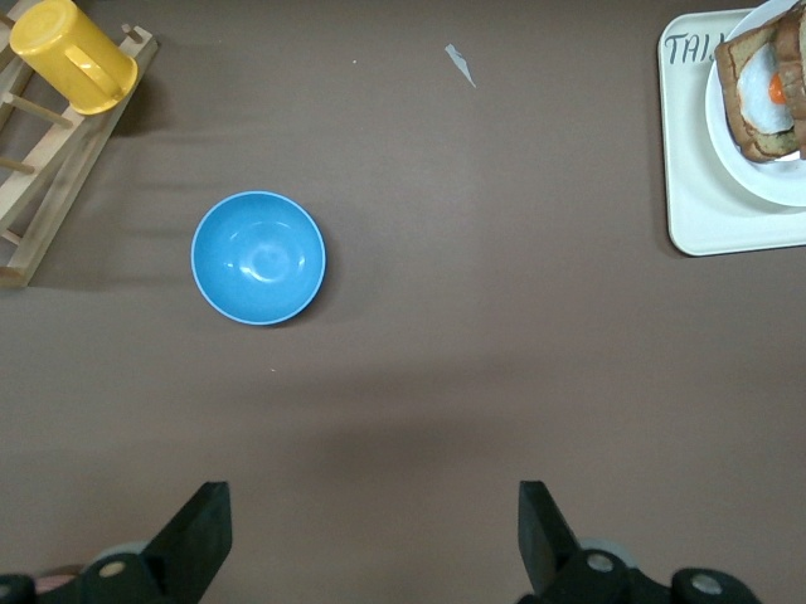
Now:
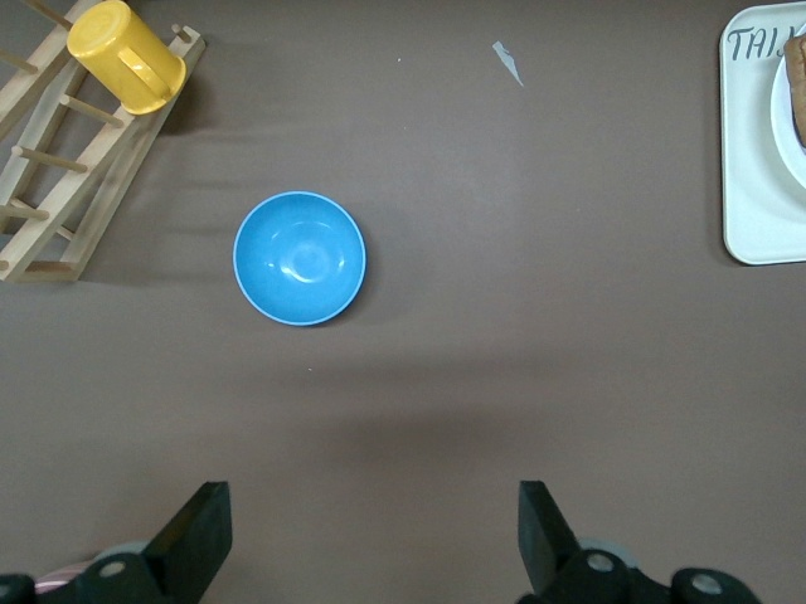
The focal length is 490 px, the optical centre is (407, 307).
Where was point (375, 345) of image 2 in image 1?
[338, 343]
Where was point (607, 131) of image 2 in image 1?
[557, 130]
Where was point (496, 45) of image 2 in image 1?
[449, 48]
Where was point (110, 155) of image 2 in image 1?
[59, 156]
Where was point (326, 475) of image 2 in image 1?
[292, 475]
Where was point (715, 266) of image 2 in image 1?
[663, 258]
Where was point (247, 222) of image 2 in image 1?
[204, 222]
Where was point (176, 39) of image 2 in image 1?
[127, 39]
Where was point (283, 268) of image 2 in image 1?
[243, 268]
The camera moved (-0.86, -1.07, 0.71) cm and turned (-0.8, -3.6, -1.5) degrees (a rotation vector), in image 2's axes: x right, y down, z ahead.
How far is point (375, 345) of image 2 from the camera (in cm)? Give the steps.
Match in image 1: (338, 343)
Lens distortion: small
With the camera's turn undone = (338, 343) rotated by (0.8, 3.6, 1.5) degrees = (368, 335)
Disparity in y = 335 - 345 = -10 px
Pixels from centre = 335 - 307 = 28 px
Depth = (focal length × move down - pixels from centre × move ahead) / disparity = (490 × (-1.07) - 28 × 0.71) / (-10) = (-524.3 - 19.88) / (-10) = -544.18 / (-10) = 54.4 cm
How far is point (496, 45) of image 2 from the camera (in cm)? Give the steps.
Match in image 1: (449, 48)
Lens distortion: small
With the camera's turn undone = (449, 48) rotated by (0.8, 3.6, 1.5) degrees = (488, 39)
Disparity in x = 488 - 496 = -8 px, too small to triangulate
Depth ≈ 51.8 cm
